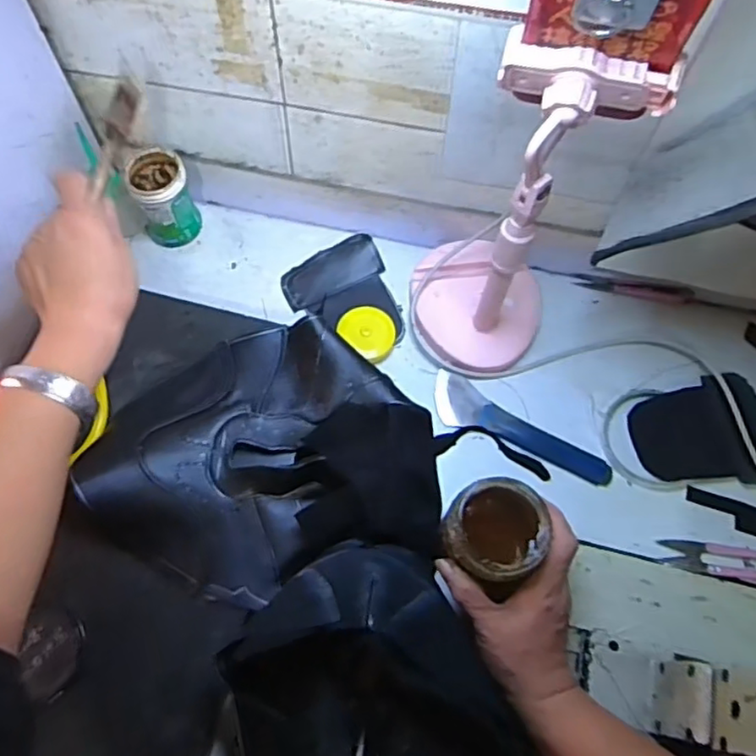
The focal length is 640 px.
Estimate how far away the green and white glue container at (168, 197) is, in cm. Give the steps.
Edge pixels: (147, 148), (180, 247)
True span across the view ≈ 9.6 cm
Span in pixels = sqrt((180 - 147)^2 + (247 - 148)^2) = 104 px
Depth = focal length * true span / span in pixels = 640 * 9.6 / 104 = 59.1 cm
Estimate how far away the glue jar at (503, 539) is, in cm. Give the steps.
Edge pixels: (458, 493), (537, 569)
True span across the view ≈ 7.5 cm
Span in pixels = sqrt((537 - 458)^2 + (569 - 493)^2) = 110 px
Depth = focal length * true span / span in pixels = 640 * 7.5 / 110 = 43.6 cm
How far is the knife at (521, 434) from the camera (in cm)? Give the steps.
Edge pixels: (434, 395), (610, 466)
True span across the view ≈ 15.4 cm
Span in pixels = sqrt((610 - 434)^2 + (466 - 395)^2) = 190 px
Depth = focal length * true span / span in pixels = 640 * 15.4 / 190 = 51.9 cm
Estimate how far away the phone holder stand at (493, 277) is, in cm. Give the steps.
Edge pixels: (599, 51), (471, 371)
True span across the view ≈ 24.1 cm
Span in pixels = sqrt((599 - 471)^2 + (371 - 51)^2) = 345 px
Depth = focal length * true span / span in pixels = 640 * 24.1 / 345 = 44.7 cm
